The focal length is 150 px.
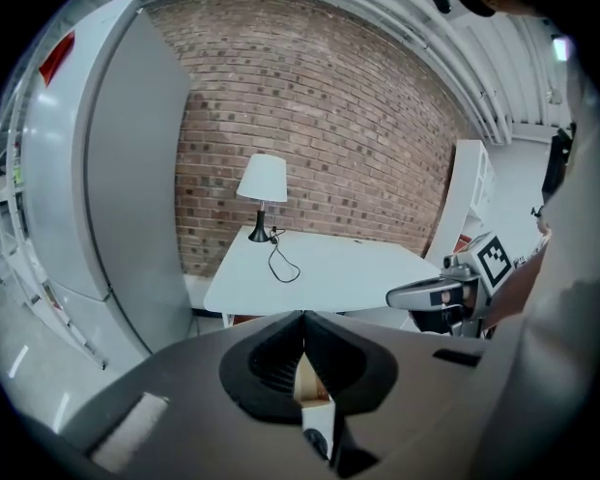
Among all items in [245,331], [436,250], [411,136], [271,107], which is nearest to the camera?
[245,331]

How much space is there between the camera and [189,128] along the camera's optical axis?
549mm

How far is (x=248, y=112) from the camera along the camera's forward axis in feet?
1.949

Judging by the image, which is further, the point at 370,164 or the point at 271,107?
the point at 370,164

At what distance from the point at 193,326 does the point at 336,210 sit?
1307 mm

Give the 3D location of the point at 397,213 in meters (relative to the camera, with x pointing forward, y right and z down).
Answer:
(1.049, 0.791, -0.213)

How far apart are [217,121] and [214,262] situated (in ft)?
2.698

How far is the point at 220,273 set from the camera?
39.0 centimetres

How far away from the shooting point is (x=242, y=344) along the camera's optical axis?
0.054 meters

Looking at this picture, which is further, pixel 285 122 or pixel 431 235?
pixel 431 235

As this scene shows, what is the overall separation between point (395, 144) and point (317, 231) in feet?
2.814

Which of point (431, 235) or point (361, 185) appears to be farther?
point (431, 235)

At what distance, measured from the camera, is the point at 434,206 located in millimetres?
1134

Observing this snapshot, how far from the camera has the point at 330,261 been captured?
61.4 centimetres

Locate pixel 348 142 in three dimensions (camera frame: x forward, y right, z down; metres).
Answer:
(0.764, 0.291, -0.591)

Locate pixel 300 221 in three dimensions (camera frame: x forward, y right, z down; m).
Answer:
(0.890, 0.000, -0.113)

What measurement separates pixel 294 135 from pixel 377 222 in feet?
2.712

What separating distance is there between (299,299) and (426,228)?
1.567 m

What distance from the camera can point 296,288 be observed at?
0.408 metres

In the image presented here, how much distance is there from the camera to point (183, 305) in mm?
755

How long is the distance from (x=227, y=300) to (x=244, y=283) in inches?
3.05

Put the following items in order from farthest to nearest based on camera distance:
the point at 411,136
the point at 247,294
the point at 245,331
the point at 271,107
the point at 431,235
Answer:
the point at 431,235 → the point at 411,136 → the point at 271,107 → the point at 247,294 → the point at 245,331

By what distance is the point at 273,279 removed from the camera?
42.3 centimetres
